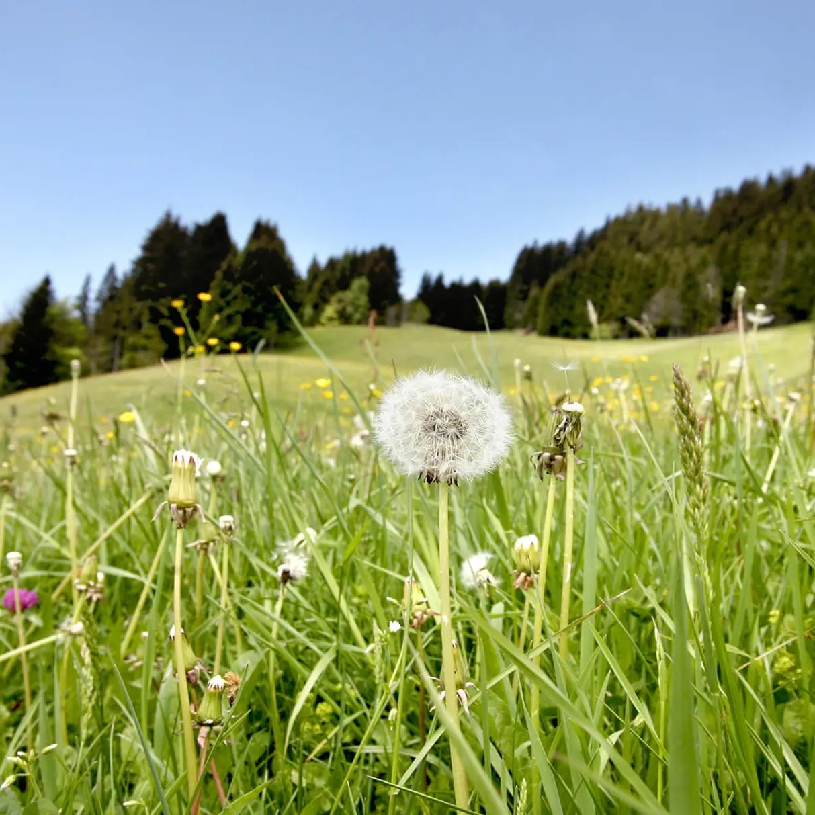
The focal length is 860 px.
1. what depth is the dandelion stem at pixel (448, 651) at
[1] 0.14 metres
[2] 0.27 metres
2
